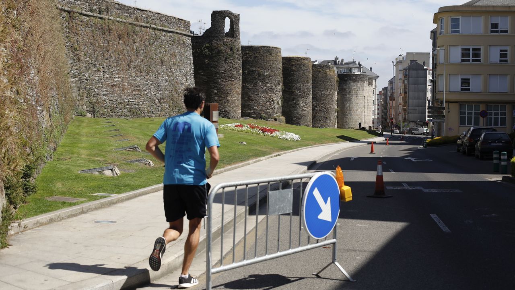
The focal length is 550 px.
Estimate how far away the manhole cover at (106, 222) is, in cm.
887.5
